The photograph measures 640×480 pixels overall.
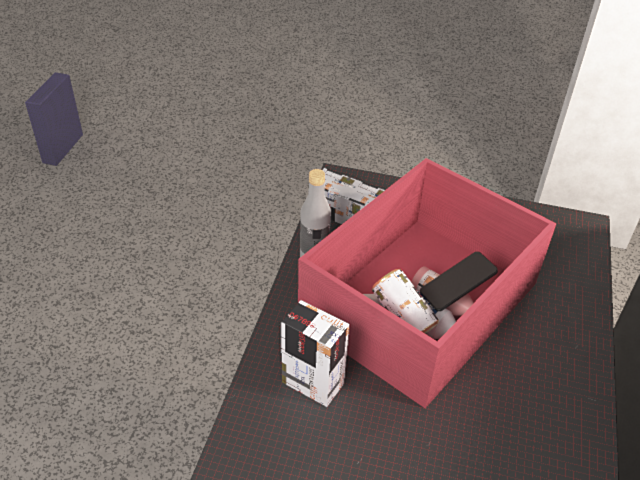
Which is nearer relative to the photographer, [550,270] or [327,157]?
[550,270]

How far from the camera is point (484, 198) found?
1484 millimetres

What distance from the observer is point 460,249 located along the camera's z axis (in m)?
1.591

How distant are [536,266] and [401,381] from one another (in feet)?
1.227

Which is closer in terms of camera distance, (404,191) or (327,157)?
(404,191)

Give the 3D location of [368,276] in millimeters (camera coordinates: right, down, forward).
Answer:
(100, 75, 1525)

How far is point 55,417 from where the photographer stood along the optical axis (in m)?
2.136

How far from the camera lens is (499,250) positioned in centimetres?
153.2

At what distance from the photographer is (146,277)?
2543 millimetres

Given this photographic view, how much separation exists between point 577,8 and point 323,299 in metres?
3.412

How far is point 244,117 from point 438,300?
2051 mm

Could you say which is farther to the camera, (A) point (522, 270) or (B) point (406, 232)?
(B) point (406, 232)

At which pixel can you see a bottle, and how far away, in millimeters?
(314,213), 1435 millimeters

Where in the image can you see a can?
[404,301]

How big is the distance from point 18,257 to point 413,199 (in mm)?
1622

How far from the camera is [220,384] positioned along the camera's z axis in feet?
7.334

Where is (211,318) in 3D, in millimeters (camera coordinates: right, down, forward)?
(-354, 256, 2420)

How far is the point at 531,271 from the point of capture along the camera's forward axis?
4.729 feet

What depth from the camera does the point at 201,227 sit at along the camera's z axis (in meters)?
2.733
